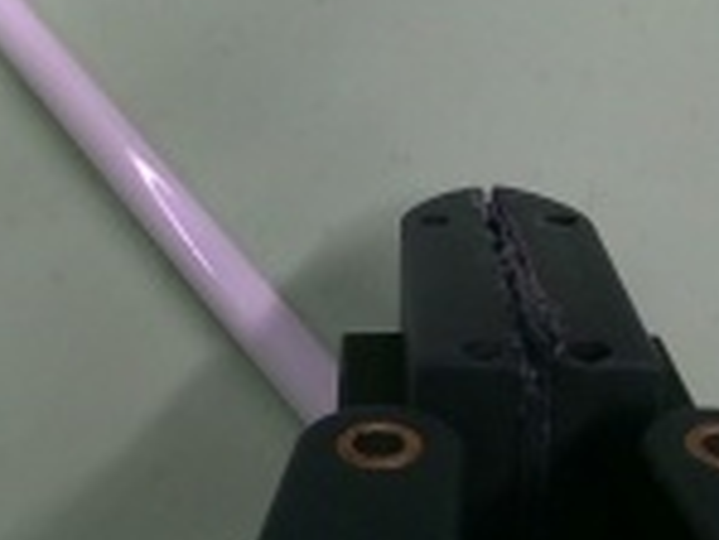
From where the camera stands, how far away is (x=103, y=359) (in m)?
0.11

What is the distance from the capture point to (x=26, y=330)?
4.29 inches

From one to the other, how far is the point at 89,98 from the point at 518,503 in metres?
0.07

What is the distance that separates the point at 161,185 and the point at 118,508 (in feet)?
0.11

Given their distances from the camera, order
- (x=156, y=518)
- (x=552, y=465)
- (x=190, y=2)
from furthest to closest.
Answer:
(x=190, y=2), (x=156, y=518), (x=552, y=465)

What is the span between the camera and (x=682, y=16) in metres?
0.13

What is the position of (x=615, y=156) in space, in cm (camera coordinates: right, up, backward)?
(3.1, 1.4, -12.3)

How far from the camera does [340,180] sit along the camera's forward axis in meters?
0.12

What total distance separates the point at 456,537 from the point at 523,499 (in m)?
0.02

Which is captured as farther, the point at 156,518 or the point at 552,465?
the point at 156,518

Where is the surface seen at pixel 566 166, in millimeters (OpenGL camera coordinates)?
(25, 12, -122)

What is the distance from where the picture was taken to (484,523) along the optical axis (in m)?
0.08

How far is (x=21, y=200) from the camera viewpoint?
0.11 metres

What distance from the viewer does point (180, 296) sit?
4.40 inches

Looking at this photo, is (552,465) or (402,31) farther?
(402,31)

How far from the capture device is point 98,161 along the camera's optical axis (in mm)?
116

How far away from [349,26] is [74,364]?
0.05 metres

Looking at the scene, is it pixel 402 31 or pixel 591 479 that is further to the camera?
pixel 402 31

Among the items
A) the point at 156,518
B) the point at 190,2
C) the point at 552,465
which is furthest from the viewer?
the point at 190,2

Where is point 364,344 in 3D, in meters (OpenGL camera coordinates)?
(0.000, -0.006, -0.092)

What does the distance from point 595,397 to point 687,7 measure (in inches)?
2.98

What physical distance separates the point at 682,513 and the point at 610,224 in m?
0.06

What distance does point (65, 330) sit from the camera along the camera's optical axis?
0.359 ft
